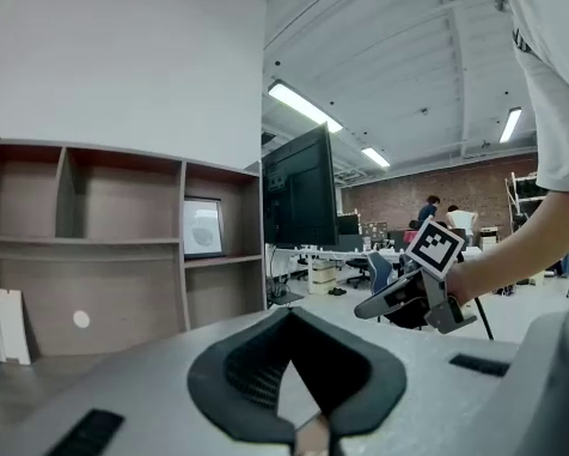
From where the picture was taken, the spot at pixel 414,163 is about 412.7 centimetres away.
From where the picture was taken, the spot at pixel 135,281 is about 43.8 centimetres away.
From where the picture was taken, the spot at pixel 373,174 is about 478.0 centimetres away.
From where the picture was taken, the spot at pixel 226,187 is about 65.6 centimetres away.
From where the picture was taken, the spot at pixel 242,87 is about 70.6 centimetres away.
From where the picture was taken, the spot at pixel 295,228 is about 113.3 centimetres away.
